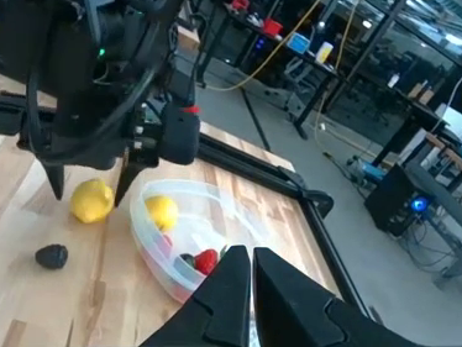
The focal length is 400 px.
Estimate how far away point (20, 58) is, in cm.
25.9
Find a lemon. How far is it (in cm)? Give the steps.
Pixel: (93, 194)
Endpoints: (71, 201), (113, 201)
Apparent size = 113 − 71 = 42 px
True size ≈ 4.2 cm
Distance from the camera = focal length × true size ÷ apparent size = 400 × 4.2 ÷ 42 = 40.0 cm
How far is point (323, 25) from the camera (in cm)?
432.4
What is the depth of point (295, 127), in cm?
476.9
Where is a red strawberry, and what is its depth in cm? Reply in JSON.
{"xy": [203, 258], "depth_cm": 43.5}
